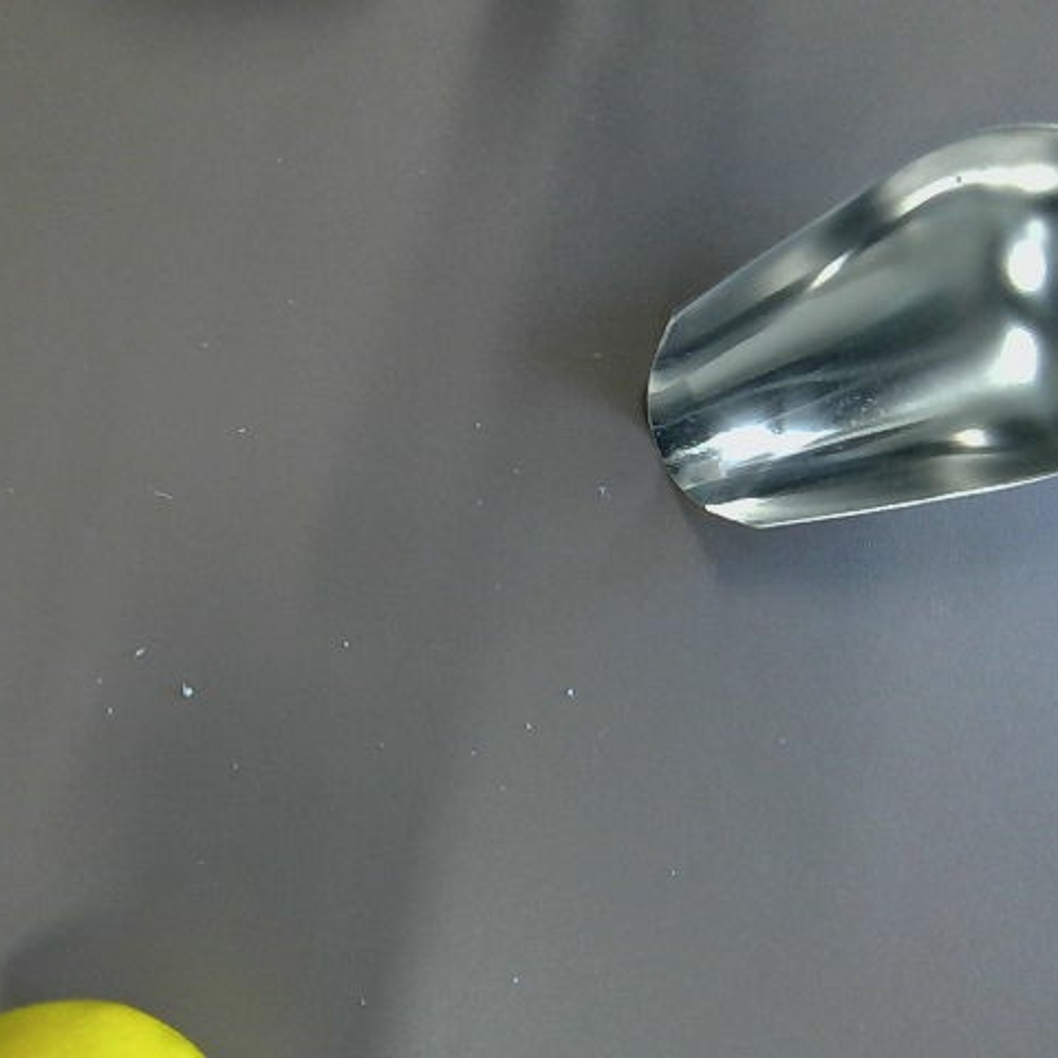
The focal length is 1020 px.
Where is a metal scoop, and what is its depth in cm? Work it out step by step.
Position in the image: (933, 342)
Opposite edges: (876, 186), (932, 498)
Size in the image = sqrt((932 - 876)**2 + (498 - 186)**2) = 317 px
Physical size ~ 9.4 cm
Depth = focal length * physical size / size in the image = 1020 * 9.4 / 317 = 30.2 cm
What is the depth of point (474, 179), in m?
0.33
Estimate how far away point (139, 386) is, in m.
0.33
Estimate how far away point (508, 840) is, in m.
0.31
